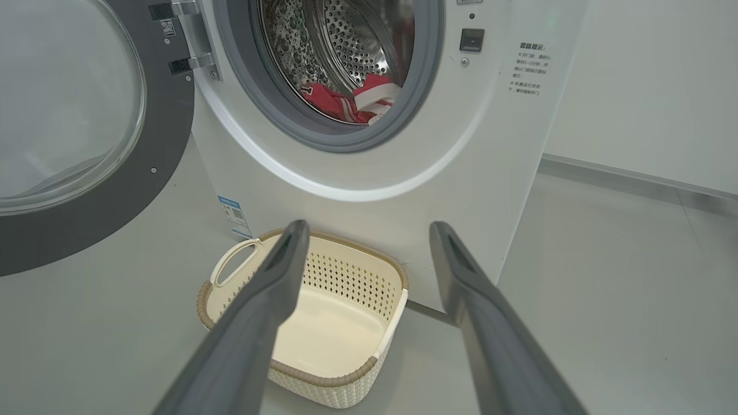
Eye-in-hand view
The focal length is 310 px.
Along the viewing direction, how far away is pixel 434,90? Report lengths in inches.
13.4 inches
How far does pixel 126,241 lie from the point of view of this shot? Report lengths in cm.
71.4 centimeters
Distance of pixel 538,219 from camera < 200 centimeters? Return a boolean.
True
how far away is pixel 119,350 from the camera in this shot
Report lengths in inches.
19.7 inches
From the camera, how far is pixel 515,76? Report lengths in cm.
28.5 centimeters
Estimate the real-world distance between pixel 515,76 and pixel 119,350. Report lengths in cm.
69.9 centimeters
